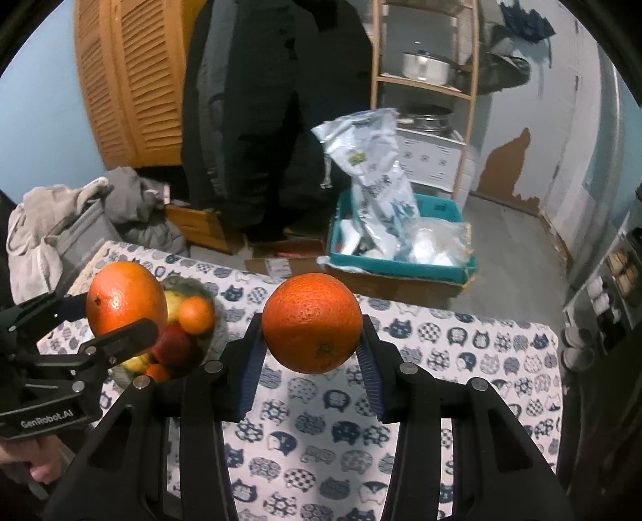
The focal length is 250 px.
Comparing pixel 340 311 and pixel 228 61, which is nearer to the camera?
pixel 340 311

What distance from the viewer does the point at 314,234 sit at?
2.952 feet

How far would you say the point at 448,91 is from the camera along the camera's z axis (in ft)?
1.596

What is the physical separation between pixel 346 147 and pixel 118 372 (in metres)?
0.612

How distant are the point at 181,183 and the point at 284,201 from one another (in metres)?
0.608

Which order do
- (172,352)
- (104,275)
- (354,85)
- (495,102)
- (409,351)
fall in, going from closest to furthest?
(104,275) → (172,352) → (409,351) → (354,85) → (495,102)

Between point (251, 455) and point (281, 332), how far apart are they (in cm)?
28.6

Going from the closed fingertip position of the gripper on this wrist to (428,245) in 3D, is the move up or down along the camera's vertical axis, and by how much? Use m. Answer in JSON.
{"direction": "up", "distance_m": 0.069}

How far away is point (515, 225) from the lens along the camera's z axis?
3.770 feet

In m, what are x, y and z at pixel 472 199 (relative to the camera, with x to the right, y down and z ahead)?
(1.057, -0.390, 1.337)

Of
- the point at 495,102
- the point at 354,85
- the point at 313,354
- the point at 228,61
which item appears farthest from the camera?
the point at 495,102

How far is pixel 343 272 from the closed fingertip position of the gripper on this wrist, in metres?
0.437

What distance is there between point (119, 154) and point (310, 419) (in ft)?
3.984

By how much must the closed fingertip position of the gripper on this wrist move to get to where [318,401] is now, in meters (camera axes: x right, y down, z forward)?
(0.011, 0.165, 0.182)

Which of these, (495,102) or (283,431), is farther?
(495,102)

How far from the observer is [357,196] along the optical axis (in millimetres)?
539

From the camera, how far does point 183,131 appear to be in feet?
1.888

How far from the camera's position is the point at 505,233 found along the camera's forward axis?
1105mm

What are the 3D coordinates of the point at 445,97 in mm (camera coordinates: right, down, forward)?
(510, -607, 681)

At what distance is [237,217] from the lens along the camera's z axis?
64.7 centimetres

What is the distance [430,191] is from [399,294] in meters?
0.349

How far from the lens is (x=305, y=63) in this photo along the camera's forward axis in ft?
1.420

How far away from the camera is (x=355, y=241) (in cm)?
59.6

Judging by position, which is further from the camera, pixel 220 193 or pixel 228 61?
pixel 220 193

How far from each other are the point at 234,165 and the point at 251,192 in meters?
0.087

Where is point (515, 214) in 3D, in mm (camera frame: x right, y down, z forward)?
(1380, -302, 1228)

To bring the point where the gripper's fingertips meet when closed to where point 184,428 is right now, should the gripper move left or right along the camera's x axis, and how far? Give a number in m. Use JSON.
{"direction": "left", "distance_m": 0.033}
